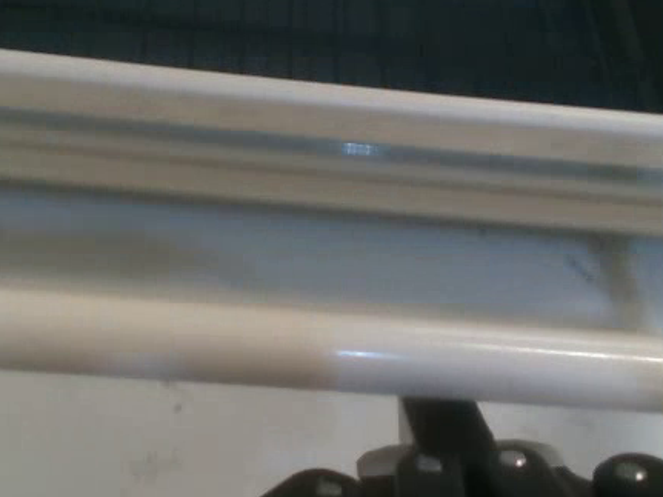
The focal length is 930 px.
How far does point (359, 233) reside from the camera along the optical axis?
1.468 ft

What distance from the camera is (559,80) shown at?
0.540 m

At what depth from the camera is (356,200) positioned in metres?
0.436

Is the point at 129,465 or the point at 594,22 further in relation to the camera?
the point at 594,22

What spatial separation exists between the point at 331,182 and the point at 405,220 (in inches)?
1.94

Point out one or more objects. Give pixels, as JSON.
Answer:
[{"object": "handle", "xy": [239, 342]}]

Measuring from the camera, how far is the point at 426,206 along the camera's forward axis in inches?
17.41

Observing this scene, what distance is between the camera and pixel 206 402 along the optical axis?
14.98 inches

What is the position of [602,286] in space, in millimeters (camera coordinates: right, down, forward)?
(129, 19, 457)

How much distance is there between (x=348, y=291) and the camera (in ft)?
1.396

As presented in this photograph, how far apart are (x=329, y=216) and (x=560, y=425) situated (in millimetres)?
142

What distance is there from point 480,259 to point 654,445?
0.368 ft

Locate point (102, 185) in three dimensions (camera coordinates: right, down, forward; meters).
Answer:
(-0.105, -0.029, 0.420)

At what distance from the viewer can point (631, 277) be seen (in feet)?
1.521

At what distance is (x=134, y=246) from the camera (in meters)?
0.417

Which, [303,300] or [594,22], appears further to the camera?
[594,22]

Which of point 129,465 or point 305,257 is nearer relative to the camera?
point 129,465

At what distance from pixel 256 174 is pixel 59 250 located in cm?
9.4
